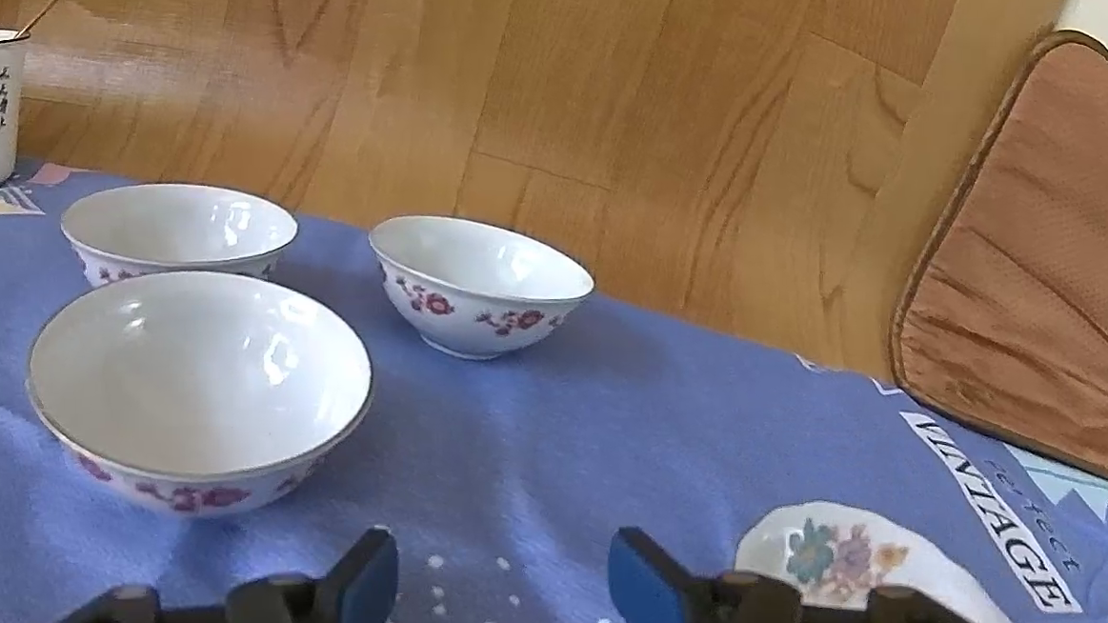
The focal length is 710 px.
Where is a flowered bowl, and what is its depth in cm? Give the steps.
Position in the image: (477, 304)
Endpoints: (379, 262), (565, 318)
Size in the image = √((565 - 379)² + (318 - 262)²) = 194 px
Actual size ≈ 7.4 cm
Depth = focal length · actual size / size in the image = 710 · 7.4 / 194 = 27.1 cm
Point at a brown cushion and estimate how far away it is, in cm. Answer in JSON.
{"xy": [1076, 265], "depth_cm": 41.8}
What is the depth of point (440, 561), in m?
0.183
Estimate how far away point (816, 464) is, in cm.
28.9
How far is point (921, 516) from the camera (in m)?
0.274
